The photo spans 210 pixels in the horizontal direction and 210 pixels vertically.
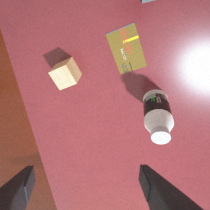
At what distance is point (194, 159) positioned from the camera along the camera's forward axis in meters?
0.486

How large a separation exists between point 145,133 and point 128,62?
195 millimetres

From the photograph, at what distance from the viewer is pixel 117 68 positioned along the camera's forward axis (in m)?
0.363

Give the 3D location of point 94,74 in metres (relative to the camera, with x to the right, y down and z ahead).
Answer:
(-0.024, -0.067, 0.377)

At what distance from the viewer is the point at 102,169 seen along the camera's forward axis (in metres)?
0.578

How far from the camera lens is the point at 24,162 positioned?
2.220 metres

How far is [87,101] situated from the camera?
0.423 m

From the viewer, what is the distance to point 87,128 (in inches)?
18.85

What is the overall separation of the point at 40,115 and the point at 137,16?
1.133ft

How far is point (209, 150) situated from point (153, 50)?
0.979 ft

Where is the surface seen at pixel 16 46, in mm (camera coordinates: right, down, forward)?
(-194, -128, 362)

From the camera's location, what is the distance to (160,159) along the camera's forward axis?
505mm

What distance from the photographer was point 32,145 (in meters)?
1.974

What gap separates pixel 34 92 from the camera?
0.430 meters

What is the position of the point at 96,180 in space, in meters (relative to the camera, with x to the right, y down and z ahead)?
(-0.032, 0.270, 0.625)
